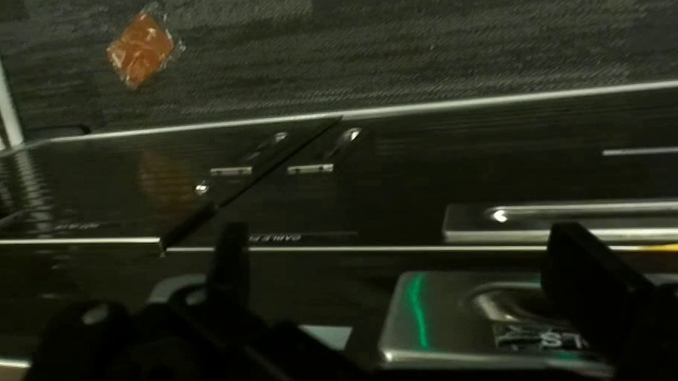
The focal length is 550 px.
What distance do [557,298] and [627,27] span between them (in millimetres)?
979

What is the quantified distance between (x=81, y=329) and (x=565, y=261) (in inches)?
4.90

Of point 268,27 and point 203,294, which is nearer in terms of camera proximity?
point 203,294

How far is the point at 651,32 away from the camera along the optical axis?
3.204ft

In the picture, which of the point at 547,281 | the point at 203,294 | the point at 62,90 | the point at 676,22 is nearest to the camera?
the point at 203,294

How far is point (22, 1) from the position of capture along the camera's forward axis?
4.231ft

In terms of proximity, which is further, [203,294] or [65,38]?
[65,38]

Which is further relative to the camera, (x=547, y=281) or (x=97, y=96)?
(x=97, y=96)

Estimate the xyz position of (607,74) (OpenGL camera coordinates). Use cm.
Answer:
(46.9, 20.3, -100.8)

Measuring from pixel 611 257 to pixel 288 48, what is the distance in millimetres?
1076

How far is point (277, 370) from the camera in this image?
0.083m

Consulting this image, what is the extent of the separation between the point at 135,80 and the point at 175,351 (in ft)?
4.183

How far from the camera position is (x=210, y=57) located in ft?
3.949

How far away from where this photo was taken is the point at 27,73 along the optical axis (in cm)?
134.4

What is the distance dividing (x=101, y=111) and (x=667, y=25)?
1.186 m

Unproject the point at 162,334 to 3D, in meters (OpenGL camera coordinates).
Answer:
(-0.036, -0.029, -0.107)

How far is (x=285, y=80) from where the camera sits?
117.3 cm

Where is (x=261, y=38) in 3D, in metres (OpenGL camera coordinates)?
(-0.166, 0.320, -1.162)

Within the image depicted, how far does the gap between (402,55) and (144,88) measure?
60.6 cm

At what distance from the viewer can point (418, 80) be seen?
3.609ft

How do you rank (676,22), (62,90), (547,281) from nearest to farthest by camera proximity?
(547,281) → (676,22) → (62,90)

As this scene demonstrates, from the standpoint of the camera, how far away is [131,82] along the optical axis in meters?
1.272

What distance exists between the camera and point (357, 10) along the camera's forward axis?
109.7cm
